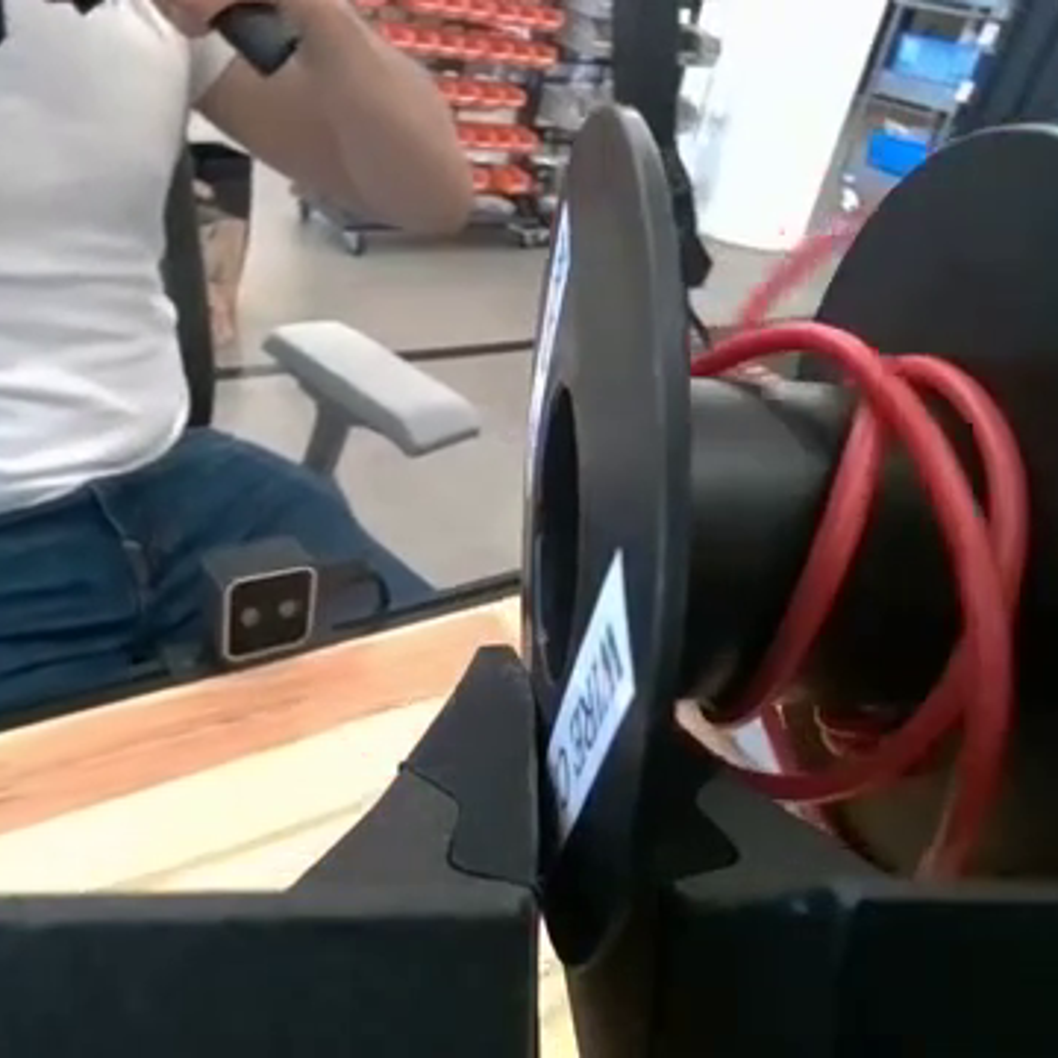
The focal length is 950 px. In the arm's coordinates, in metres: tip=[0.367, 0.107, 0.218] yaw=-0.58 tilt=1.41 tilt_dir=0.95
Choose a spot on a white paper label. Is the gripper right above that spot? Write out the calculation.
White paper label: at (589, 706)
Where the gripper would land: below the picture
Gap right in the picture ≈ -0.003 m
Gap up in the picture ≈ -0.025 m (measured in the arm's xy plane; from this camera angle, the point appears above the landing spot)
Picture right, in the arm's axes = (cos(yaw), sin(yaw)) = (cos(-0.58), sin(-0.58)) = (0.836, -0.548)
Picture up, in the arm's axes = (-sin(yaw), cos(yaw)) = (0.548, 0.836)
Move = gap right × picture right + gap up × picture up = -0.003 × (0.836, -0.548) + (-0.025) × (0.548, 0.836) = (-0.016, -0.019) m
Goal = tip + move = (0.367, 0.107) + (-0.016, -0.019) = (0.351, 0.088) m
Distance to move = √((-0.016)² + (-0.019)²) = 0.025 m
Lined up (within 0.02 m)? 0.025 ≥ 0.02, so no
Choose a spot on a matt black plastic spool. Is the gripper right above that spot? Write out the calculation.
Matt black plastic spool: at (806, 504)
Where the gripper would land: below the picture
Gap right in the picture ≈ 0.019 m
Gap up in the picture ≈ -0.002 m
Picture right, in the arm's axes = (cos(yaw), sin(yaw)) = (cos(-0.58), sin(-0.58)) = (0.836, -0.548)
Picture up, in the arm's axes = (-sin(yaw), cos(yaw)) = (0.548, 0.836)
Move = gap right × picture right + gap up × picture up = 0.019 × (0.836, -0.548) + (-0.002) × (0.548, 0.836) = (0.015, -0.012) m
Goal = tip + move = (0.367, 0.107) + (0.015, -0.012) = (0.382, 0.095) m
Distance to move = √(0.015² + (-0.012)²) = 0.019 m
Lined up (within 0.02 m)? 0.019 < 0.02, so yes
